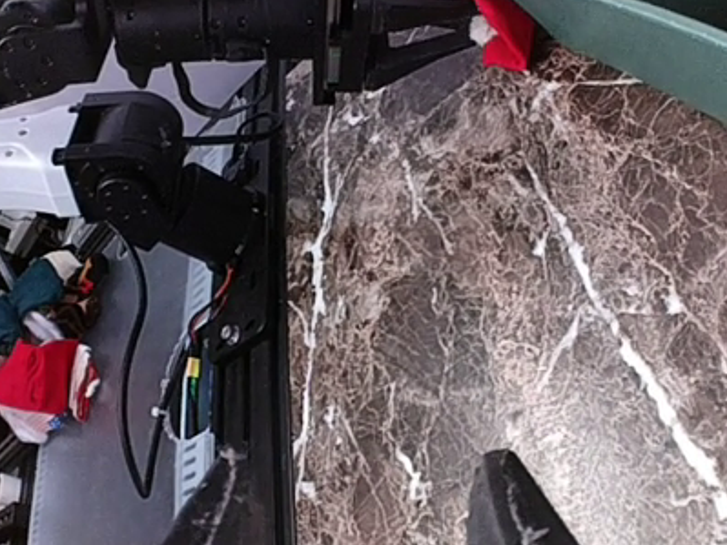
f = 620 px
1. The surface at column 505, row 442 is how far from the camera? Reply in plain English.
Roughly 0.244 m.
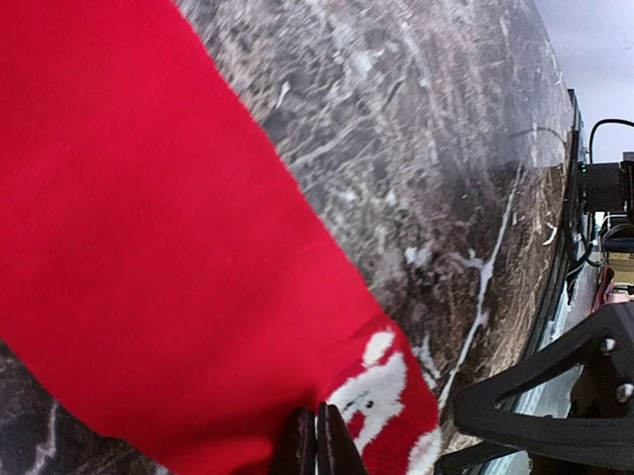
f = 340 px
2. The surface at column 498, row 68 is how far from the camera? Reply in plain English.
Roughly 0.194 m.
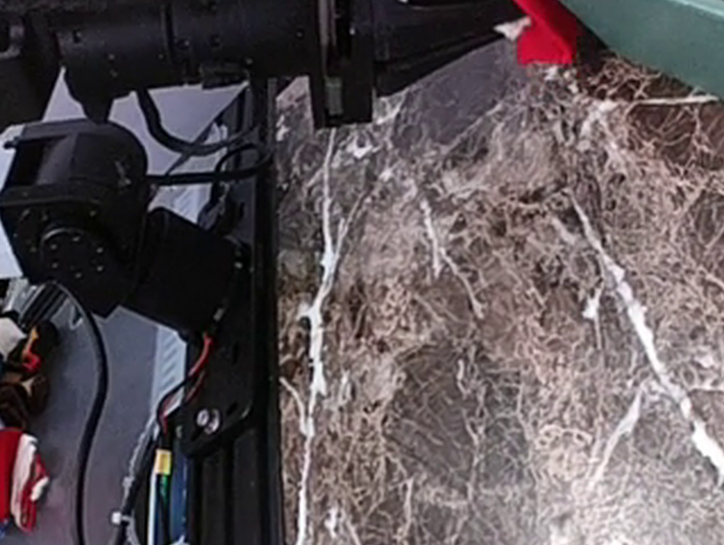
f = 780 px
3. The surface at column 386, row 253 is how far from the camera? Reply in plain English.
Roughly 0.372 m.
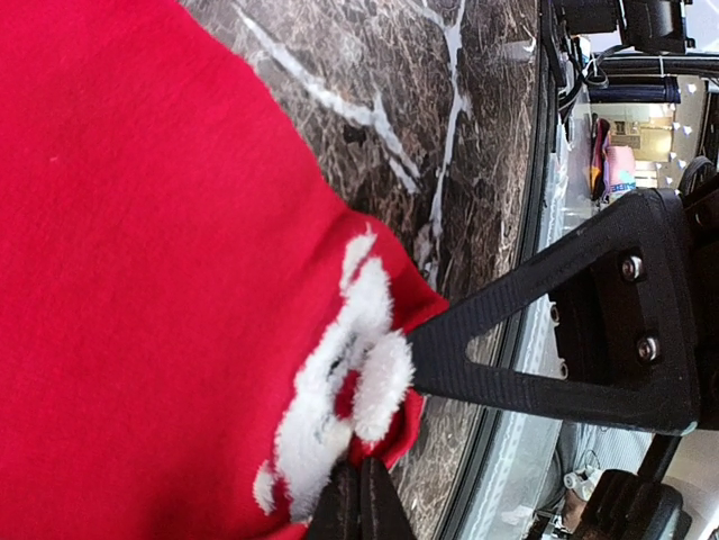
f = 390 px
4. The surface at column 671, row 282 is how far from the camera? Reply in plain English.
Roughly 0.075 m.
